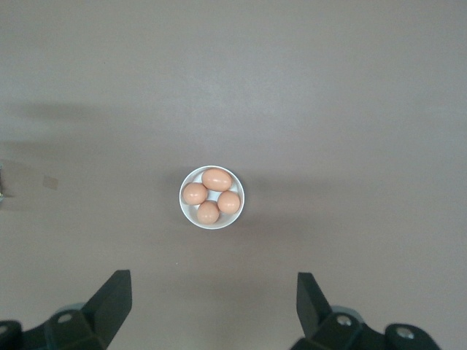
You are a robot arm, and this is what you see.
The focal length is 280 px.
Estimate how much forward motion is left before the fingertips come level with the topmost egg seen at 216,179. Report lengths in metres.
0.354
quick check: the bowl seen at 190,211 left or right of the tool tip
left
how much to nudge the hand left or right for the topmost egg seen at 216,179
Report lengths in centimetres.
left: 2.0
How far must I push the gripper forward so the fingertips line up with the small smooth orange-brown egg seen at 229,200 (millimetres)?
352
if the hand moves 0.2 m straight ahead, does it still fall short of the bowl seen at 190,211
Yes.
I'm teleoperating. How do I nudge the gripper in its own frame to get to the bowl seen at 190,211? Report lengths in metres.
left: 0.070, down: 0.049, forward: 0.367
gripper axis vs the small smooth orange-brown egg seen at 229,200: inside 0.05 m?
Yes.
